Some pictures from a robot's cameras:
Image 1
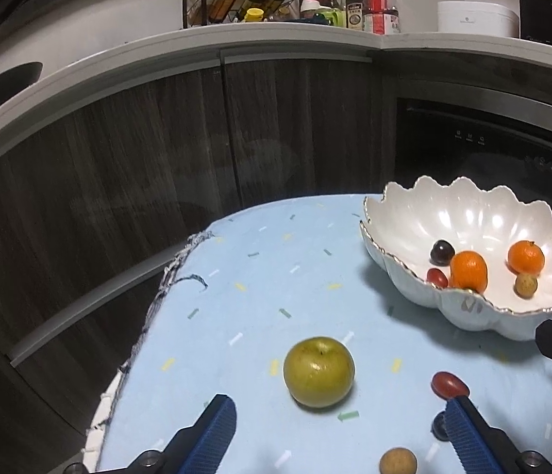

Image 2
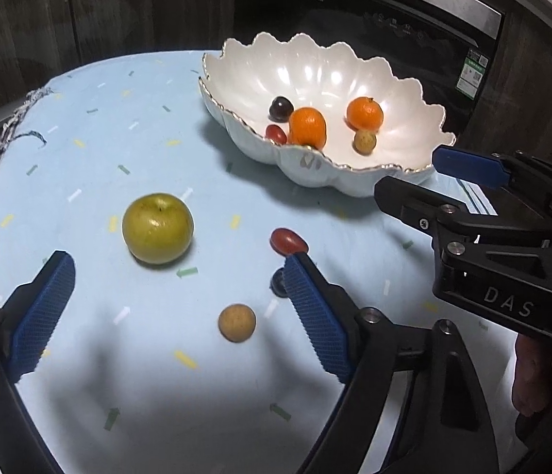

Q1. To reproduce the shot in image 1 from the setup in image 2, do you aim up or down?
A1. up

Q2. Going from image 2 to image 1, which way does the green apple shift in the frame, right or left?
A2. right

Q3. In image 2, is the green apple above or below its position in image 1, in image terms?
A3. above

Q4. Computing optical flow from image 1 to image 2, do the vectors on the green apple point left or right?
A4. left

